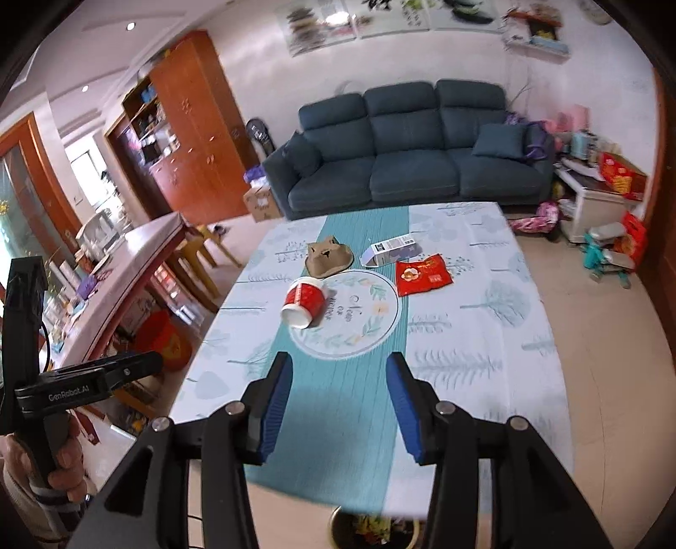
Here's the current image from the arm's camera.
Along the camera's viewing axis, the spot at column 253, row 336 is 45.9 centimetres out.
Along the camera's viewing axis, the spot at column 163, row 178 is 243.7 centimetres out.
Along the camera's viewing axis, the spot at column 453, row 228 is 52.9 centimetres out.
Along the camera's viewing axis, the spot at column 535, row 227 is 121.2 centimetres out.
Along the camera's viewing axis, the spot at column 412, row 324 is 38.8 centimetres out.
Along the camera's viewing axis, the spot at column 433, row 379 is 31.7 centimetres out.
